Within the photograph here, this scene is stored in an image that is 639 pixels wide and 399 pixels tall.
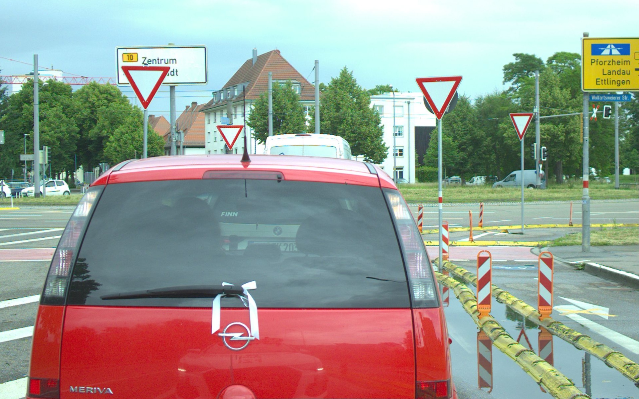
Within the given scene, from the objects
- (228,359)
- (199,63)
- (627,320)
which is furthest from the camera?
(199,63)

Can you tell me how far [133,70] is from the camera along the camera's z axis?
2300 centimetres

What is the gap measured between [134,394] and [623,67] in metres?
20.7

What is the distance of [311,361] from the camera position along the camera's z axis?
393 centimetres

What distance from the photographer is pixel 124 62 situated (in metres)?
22.7

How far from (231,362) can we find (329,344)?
0.34m

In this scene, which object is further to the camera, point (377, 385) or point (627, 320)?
point (627, 320)

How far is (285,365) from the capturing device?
12.8 ft

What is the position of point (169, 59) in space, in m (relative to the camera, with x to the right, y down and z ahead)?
(-2.99, -2.74, 23.09)

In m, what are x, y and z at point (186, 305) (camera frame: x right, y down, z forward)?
(-0.45, 0.37, 3.87)

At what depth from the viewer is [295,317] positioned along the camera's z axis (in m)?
3.87

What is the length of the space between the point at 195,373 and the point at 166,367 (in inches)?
4.1

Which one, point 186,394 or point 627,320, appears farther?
point 627,320

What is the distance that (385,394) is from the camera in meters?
3.95

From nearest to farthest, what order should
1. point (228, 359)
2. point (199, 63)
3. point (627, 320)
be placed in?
1. point (228, 359)
2. point (627, 320)
3. point (199, 63)

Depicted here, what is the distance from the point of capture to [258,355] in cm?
390

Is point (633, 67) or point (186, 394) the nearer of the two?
point (186, 394)

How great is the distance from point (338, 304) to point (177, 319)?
0.56 m

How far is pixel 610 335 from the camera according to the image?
11.4 metres

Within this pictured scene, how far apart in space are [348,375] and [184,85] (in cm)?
1963

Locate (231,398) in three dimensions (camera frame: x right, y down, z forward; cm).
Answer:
(-29, 69, 391)

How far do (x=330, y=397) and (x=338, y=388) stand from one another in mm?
47

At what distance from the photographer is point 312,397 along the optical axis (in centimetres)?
389
